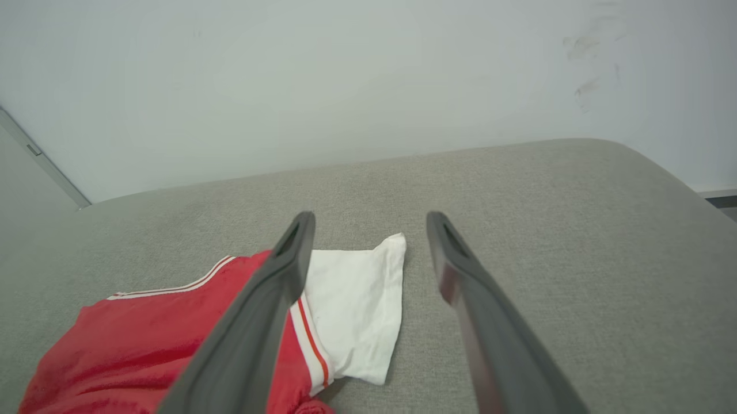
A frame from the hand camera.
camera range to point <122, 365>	9.2 in
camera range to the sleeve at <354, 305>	10.0 in
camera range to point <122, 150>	29.1 in
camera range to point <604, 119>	23.0 in
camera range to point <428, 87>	22.8 in
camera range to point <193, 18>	21.1 in
